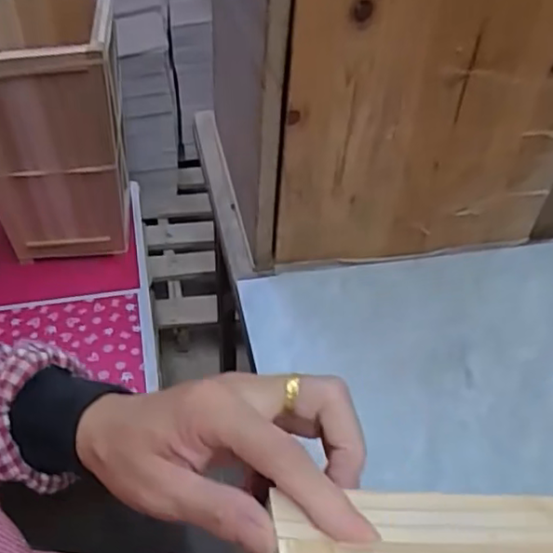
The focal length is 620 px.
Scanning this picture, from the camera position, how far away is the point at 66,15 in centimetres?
104.9

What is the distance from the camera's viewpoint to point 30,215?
3.437 feet

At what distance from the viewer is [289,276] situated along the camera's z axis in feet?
2.354

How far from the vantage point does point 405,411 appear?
0.593 metres

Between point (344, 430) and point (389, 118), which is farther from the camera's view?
point (389, 118)

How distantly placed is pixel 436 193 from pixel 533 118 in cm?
10.4

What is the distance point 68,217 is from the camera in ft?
3.500

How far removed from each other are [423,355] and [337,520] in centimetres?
40.8

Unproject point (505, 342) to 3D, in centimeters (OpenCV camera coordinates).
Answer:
(22.2, 7.0, 65.3)

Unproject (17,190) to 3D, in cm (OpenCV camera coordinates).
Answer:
(-42.8, -14.1, 100.3)

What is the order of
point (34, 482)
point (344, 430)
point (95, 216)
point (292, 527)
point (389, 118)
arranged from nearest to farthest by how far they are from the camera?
point (292, 527)
point (344, 430)
point (34, 482)
point (389, 118)
point (95, 216)

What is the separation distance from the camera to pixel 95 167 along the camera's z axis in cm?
100.0

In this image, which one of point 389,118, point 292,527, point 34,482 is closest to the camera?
point 292,527

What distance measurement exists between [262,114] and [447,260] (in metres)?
0.273

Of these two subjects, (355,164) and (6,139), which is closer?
(355,164)

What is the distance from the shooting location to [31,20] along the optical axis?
1073 millimetres

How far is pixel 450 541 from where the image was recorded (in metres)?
0.254

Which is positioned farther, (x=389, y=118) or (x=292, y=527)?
(x=389, y=118)

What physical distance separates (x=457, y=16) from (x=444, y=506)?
441 millimetres

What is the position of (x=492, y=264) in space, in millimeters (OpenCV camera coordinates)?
(230, -6, 737)

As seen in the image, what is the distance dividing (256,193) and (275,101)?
3.74 inches

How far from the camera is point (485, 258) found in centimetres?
74.5

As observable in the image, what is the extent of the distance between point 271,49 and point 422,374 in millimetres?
323
